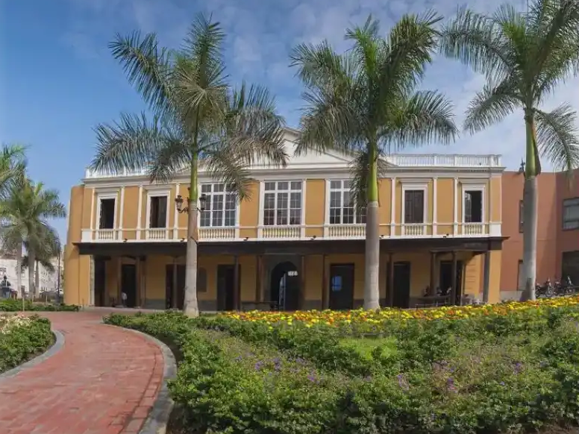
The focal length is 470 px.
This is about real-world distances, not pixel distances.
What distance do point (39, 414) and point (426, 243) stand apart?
3218mm

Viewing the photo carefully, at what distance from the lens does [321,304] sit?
4902 mm

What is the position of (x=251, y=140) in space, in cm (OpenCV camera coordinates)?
(-46, -94, 575)

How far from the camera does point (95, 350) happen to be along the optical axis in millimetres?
3944

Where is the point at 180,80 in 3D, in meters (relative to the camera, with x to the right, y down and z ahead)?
(-1.37, -1.73, 5.88)

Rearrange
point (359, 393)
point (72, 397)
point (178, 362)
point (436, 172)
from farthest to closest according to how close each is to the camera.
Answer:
point (178, 362) > point (436, 172) > point (72, 397) > point (359, 393)

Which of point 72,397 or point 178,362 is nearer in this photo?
point 72,397

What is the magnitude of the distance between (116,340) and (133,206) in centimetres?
133

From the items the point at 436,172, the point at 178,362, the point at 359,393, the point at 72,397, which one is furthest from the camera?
the point at 178,362

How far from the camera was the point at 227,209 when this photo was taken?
560 cm

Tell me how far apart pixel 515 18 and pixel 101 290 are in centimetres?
386

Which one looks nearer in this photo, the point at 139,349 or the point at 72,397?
the point at 72,397

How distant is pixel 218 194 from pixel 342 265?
1947 mm

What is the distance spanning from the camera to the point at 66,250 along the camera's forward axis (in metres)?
3.81

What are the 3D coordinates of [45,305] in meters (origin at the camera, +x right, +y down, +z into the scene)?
(-2.05, 0.74, 3.87)

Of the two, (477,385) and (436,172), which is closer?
(477,385)

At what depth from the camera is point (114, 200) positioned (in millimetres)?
4282

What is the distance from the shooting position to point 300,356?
169 inches

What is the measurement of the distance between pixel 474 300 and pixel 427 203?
104cm

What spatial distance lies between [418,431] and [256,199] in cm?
291

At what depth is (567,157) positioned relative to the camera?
259 cm

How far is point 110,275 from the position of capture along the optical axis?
14.2ft

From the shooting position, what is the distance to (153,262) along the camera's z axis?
5.09 m
